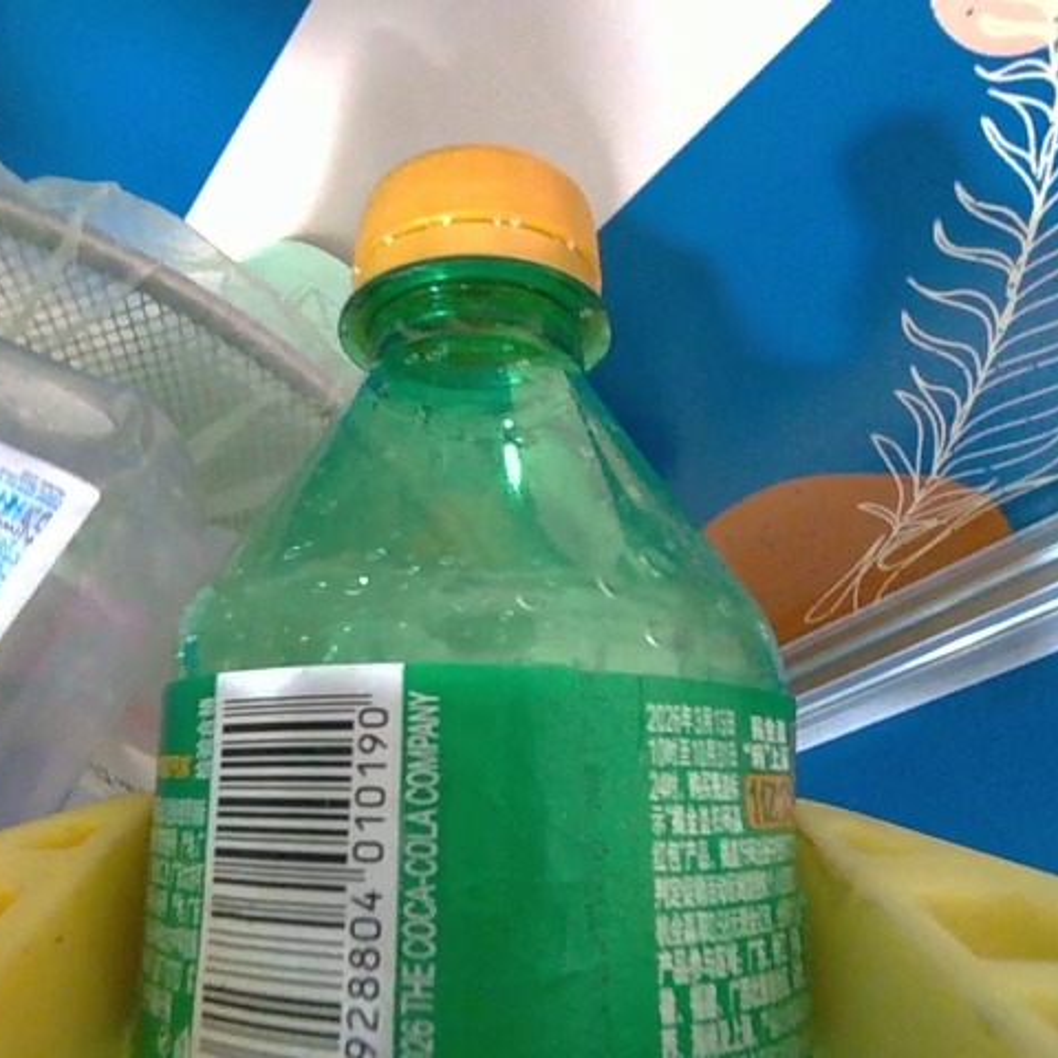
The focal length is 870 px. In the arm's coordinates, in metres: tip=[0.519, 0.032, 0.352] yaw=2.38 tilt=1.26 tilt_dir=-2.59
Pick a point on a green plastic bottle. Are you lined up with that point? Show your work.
Green plastic bottle: pixel (477, 770)
Going straight down, the gripper lands at: (468, 838)
Gap right in the image ≈ -0.019 m
Gap up in the image ≈ -0.006 m, ignoring height (the point only appears above the landing spot because of the viewpoint)
Image right, in the arm's axes = (cos(yaw), sin(yaw)) = (cos(2.38), sin(2.38)) = (-0.724, 0.690)
Image up, in the arm's axes = (-sin(yaw), cos(yaw)) = (-0.690, -0.724)
Move = gap right * image right + gap up * image up = -0.019 * (-0.724, 0.690) + (-0.006) * (-0.690, -0.724) = (0.018, -0.009) m
New position = tip + move = (0.519, 0.032) + (0.018, -0.009) = (0.537, 0.023) m
Distance to move = sqrt(0.018^2 + (-0.009)^2) = 0.02012 m
Lined up (within 0.02 m)? 0.02012 >= 0.02, so no
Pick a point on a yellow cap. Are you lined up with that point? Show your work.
Yellow cap: pixel (477, 199)
Going straight down, the gripper lands at: (468, 838)
Gap right in the image ≈ -0.027 m
Gap up in the image ≈ 0.054 m
Image right, in the arm's axes = (cos(yaw), sin(yaw)) = (cos(2.38), sin(2.38)) = (-0.724, 0.690)
Image up, in the arm's axes = (-sin(yaw), cos(yaw)) = (-0.690, -0.724)
Move = gap right * image right + gap up * image up = -0.027 * (-0.724, 0.690) + 0.054 * (-0.690, -0.724) = (-0.018, -0.058) m
New position = tip + move = (0.519, 0.032) + (-0.018, -0.058) = (0.501, -0.026) m
Distance to move = sqrt((-0.018)^2 + (-0.058)^2) = 0.061 m
Lined up (within 0.02 m)? 0.061 >= 0.02, so no
